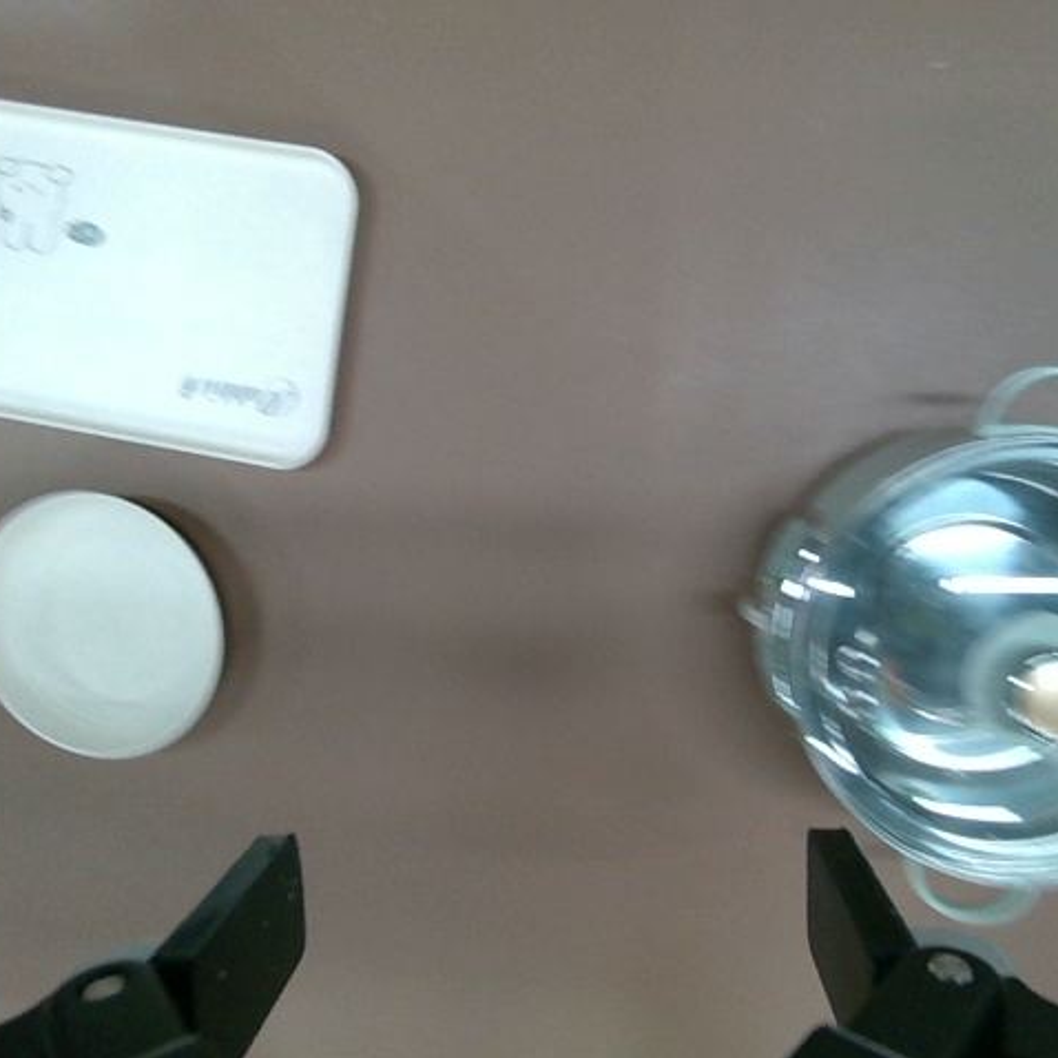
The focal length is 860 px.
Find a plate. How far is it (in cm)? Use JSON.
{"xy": [91, 607], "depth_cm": 65.1}
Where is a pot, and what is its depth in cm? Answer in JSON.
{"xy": [1032, 651], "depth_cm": 41.7}
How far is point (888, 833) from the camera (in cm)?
46.9
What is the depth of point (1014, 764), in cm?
50.2
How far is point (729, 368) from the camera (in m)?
0.575
